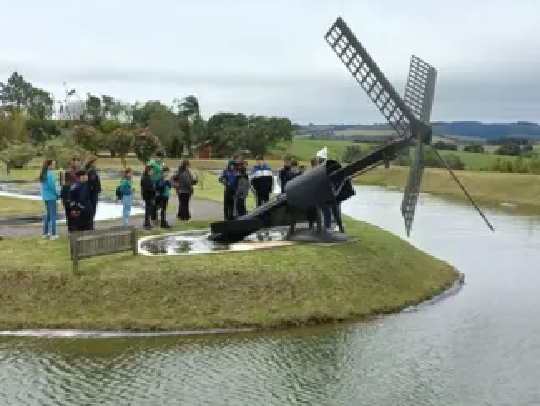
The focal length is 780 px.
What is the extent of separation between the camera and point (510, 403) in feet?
35.5

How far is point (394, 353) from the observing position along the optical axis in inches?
540

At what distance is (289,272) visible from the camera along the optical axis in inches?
666

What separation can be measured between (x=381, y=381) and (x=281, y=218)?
26.5ft

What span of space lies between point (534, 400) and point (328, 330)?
5152 mm

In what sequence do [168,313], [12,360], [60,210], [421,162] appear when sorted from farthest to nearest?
[60,210]
[421,162]
[168,313]
[12,360]

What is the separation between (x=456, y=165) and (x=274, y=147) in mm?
13835

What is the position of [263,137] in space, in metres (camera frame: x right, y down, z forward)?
(-0.48, -4.99, 59.90)

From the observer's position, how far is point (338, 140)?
21.7 m

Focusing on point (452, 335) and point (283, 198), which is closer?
point (452, 335)

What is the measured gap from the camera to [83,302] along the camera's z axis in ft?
50.1

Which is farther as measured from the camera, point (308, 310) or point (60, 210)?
point (60, 210)

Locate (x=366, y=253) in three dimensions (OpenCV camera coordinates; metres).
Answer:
(2.39, 1.26, 19.18)

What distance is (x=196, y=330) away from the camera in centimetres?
1482

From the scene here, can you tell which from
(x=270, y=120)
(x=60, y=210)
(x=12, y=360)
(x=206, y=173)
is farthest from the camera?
(x=270, y=120)

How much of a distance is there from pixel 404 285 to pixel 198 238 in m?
5.46

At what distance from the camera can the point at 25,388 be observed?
1138cm

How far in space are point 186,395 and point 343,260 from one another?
7753 mm

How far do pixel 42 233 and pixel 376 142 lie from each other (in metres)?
8.99

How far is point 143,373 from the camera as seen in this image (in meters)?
12.2

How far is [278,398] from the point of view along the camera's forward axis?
11.1 m

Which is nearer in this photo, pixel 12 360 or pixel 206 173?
pixel 12 360

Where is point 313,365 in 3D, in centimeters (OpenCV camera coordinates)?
(73, 271, 1293)
